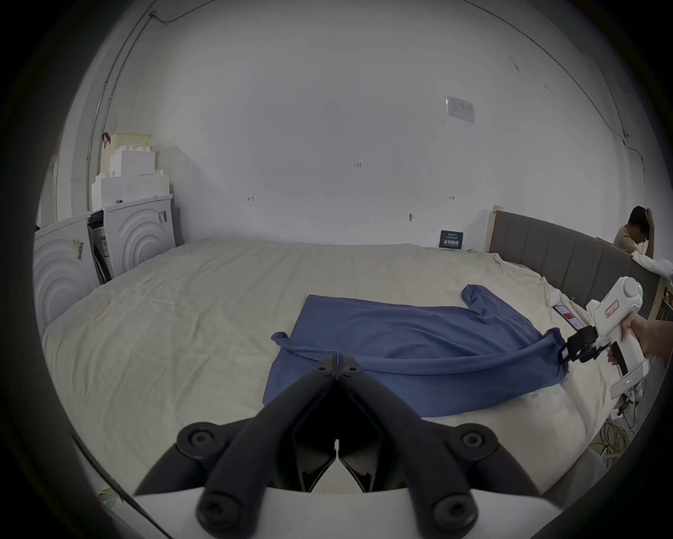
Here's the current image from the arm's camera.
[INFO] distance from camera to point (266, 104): 89 cm
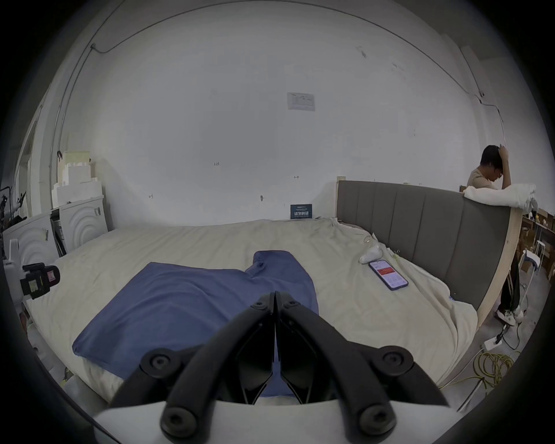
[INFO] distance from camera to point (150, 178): 111 cm
